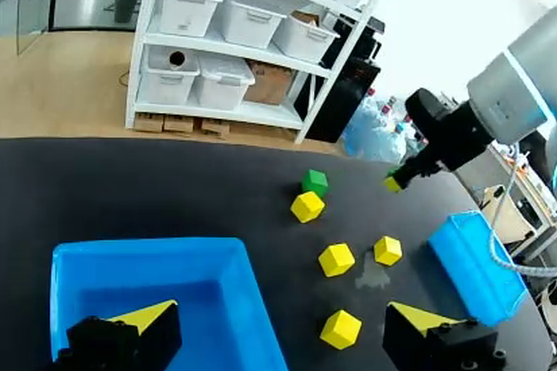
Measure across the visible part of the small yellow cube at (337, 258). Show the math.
Real size ≈ 4.2 cm
Opposite edges: (321, 266), (350, 252)
Apparent size = √((350 - 321)² + (266 - 252)²) = 32 px
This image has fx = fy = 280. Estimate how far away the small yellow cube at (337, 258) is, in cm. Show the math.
Distance from the camera = focal length · real size / apparent size = 280 · 4.2 / 32 = 36.8 cm
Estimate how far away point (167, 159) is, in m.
0.377
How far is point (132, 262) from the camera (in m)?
0.218
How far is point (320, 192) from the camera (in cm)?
44.3
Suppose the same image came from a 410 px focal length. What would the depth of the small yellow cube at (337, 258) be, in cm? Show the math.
Distance from the camera = focal length · real size / apparent size = 410 · 4.2 / 32 = 53.8 cm
